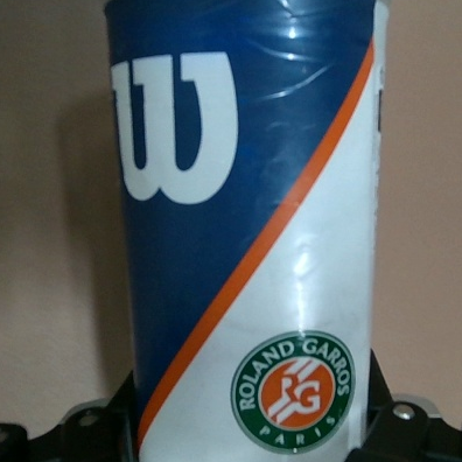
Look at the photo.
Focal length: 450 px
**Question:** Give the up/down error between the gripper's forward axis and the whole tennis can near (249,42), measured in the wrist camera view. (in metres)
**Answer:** 0.100 metres up

